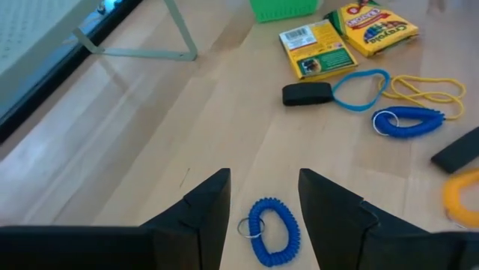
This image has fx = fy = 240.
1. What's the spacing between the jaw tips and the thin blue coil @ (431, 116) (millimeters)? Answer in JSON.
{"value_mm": 220}
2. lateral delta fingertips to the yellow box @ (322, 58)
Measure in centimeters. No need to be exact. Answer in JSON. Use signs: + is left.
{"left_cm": -9}
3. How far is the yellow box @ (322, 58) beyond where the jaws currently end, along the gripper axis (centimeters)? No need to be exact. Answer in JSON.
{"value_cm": 22}
